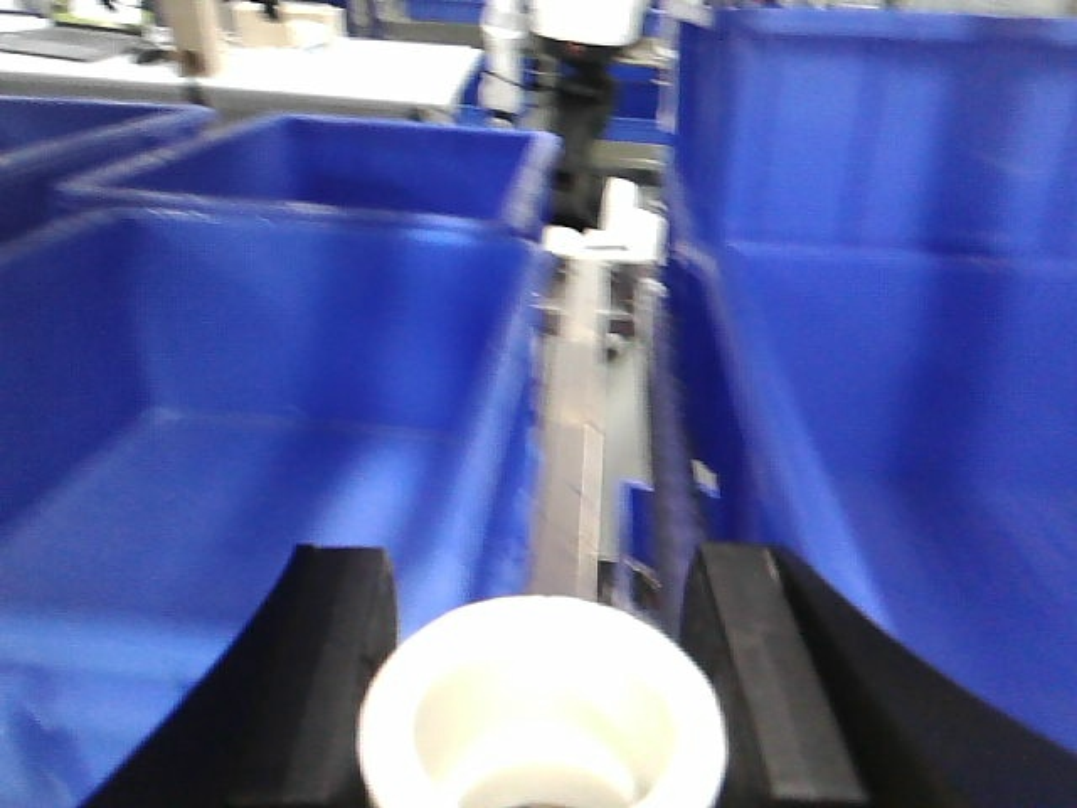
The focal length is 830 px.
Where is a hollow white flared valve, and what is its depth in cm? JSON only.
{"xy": [542, 717], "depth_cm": 9.3}
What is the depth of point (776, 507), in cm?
29.9
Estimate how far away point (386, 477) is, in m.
0.588
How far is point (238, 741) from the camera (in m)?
0.072
